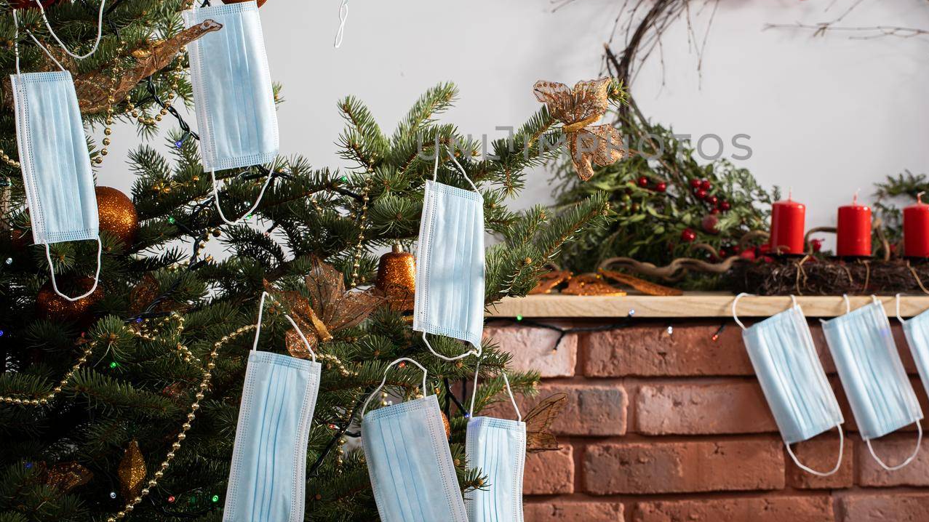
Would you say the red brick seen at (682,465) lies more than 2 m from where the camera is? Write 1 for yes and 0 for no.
0

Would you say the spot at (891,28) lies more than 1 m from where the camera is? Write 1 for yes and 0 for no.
1

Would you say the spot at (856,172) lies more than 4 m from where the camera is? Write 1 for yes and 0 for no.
0

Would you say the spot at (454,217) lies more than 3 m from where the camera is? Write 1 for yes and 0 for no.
0

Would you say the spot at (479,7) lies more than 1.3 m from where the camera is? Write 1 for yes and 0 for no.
1

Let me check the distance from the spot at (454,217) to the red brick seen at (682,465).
approximately 0.71 m

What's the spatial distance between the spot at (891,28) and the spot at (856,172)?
approximately 0.24 m

